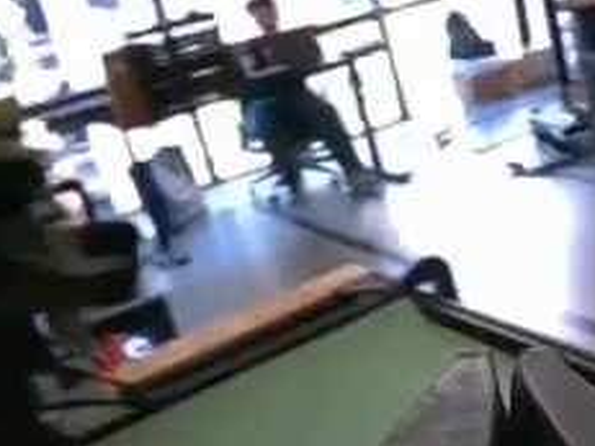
closer one? pixel [333, 313] / pixel [186, 192] Answer: pixel [333, 313]
Can you tell how far pixel [452, 117] is from the camera? (in meters) Answer: 4.21
Distance between pixel [418, 305] and pixel [333, 313] please
(in meters) Answer: 0.09
Is it pixel [179, 387] or pixel [562, 158] that's closer to the camera? Answer: pixel [179, 387]
Is pixel [94, 127] more in the foreground than pixel [418, 305]? True or false? Answer: false
